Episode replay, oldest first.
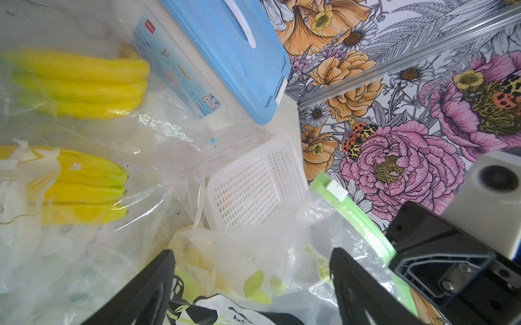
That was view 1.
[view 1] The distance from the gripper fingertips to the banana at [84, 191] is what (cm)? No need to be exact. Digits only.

23

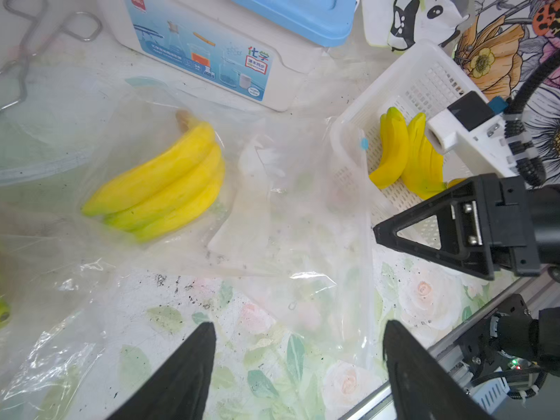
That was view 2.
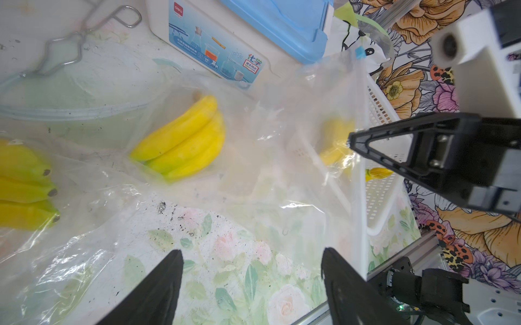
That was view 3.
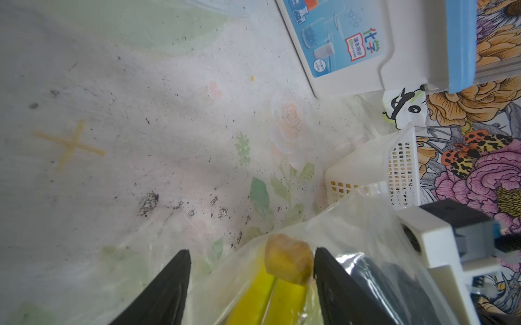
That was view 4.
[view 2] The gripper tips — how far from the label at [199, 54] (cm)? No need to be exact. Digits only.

37

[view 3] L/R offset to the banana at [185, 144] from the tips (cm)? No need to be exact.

left by 11

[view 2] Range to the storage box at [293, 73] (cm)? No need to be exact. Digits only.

33

